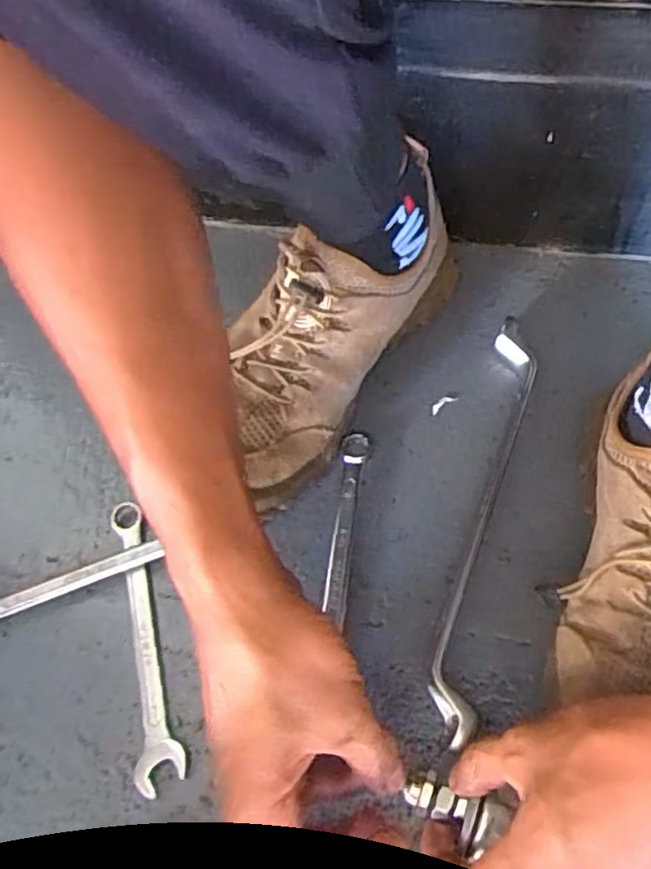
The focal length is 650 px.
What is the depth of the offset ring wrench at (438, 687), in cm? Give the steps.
Edges: (517, 320), (446, 753)
Physical size across the view: about 28.2 cm
Size in pixels = sqrt((517 - 446)^2 + (753 - 320)^2) = 439 px
Distance = focal length * physical size / size in pixels = 650 * 28.2 / 439 = 41.8 cm
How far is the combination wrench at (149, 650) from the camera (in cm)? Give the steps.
Edges: (128, 501), (154, 799)
Physical size across the view: about 18.1 cm
Size in pixels = sqrt((154 - 128)^2 + (799 - 501)^2) = 299 px
Distance = focal length * physical size / size in pixels = 650 * 18.1 / 299 = 39.3 cm
